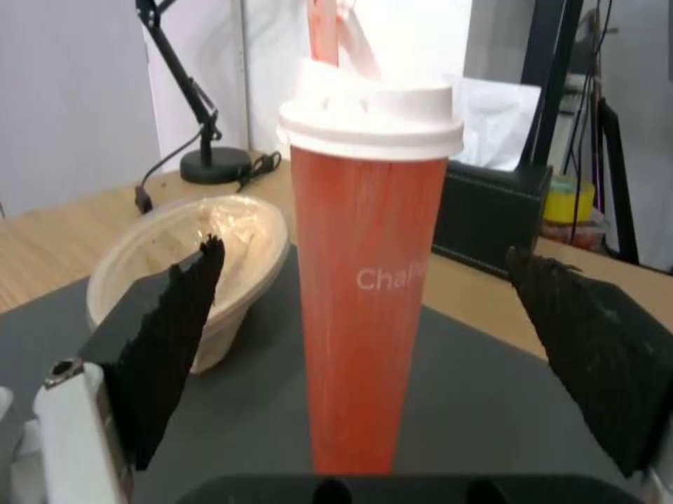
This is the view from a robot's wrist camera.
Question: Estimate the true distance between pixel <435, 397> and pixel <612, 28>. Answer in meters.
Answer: 2.550 meters

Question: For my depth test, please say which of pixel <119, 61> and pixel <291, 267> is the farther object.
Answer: pixel <119, 61>

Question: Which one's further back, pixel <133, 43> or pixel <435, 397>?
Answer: pixel <133, 43>

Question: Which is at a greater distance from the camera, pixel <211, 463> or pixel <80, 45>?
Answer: pixel <80, 45>

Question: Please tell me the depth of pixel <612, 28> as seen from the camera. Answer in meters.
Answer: 1.994 meters

